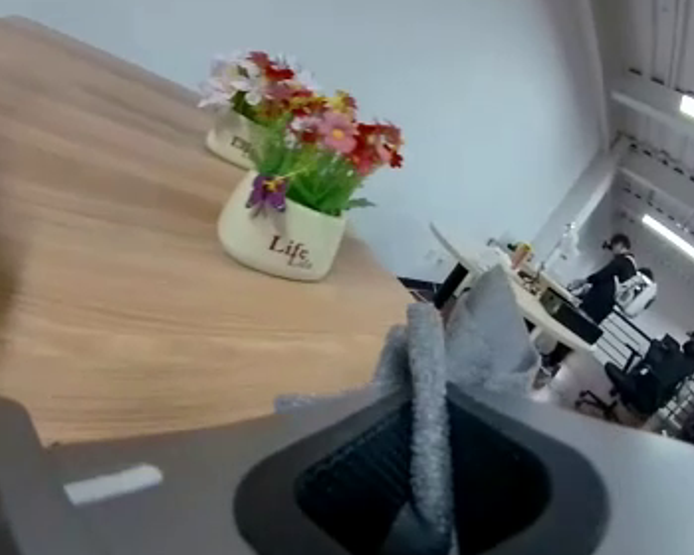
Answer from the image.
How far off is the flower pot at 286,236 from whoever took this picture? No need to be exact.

~29 centimeters

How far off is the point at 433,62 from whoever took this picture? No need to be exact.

~127 centimeters

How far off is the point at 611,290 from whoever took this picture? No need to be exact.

~196 centimeters

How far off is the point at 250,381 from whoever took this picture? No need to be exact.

~20 centimeters

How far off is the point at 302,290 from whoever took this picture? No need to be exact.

~32 centimeters

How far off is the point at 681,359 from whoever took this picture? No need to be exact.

~173 centimeters

